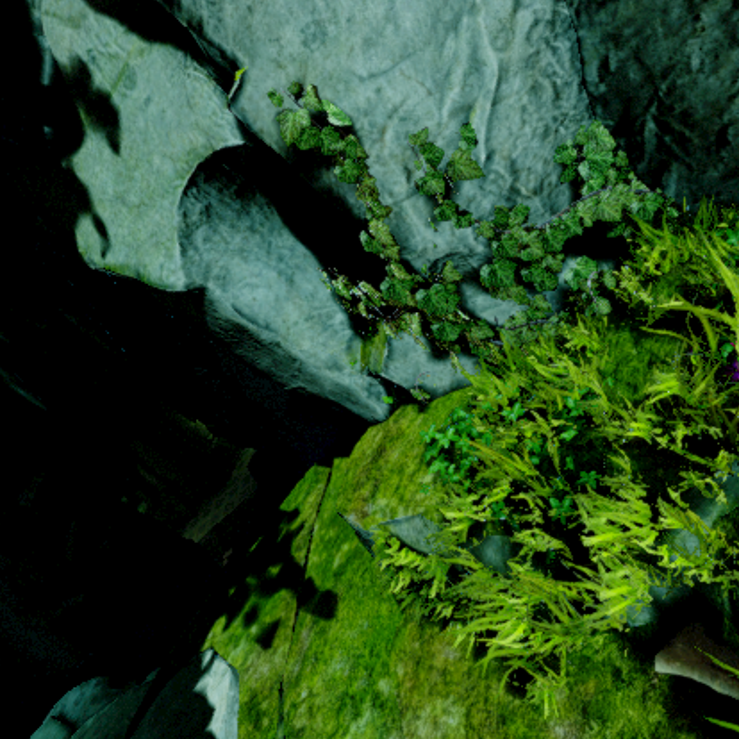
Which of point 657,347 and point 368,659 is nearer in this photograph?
point 657,347

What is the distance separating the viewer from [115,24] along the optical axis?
135 inches

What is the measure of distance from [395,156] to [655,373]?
1638 mm

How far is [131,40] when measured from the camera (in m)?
3.40

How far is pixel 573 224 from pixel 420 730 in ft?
9.64

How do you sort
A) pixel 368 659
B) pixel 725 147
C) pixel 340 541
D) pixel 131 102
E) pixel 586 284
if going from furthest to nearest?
1. pixel 340 541
2. pixel 368 659
3. pixel 131 102
4. pixel 586 284
5. pixel 725 147

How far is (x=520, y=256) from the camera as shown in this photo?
3329mm

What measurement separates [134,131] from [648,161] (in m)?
3.13

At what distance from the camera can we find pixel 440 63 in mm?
2876

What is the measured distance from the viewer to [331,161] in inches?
125

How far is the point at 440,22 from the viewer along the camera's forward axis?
109 inches

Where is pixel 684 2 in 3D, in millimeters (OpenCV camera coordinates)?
(1314, -1563, 2562)

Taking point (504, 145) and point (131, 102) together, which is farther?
point (131, 102)

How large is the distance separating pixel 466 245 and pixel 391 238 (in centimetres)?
42

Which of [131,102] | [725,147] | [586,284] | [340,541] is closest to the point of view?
[725,147]

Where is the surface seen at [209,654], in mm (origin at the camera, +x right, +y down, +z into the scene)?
(-1874, 3278, 6564)

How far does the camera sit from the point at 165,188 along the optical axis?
3.74 m

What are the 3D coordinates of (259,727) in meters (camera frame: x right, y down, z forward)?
(-1.03, 3.26, 5.29)

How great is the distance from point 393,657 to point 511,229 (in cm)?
284

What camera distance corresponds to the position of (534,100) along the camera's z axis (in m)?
3.00

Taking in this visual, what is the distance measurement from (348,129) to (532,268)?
1320mm

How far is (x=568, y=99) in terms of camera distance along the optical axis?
307cm

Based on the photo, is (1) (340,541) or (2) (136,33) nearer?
(2) (136,33)
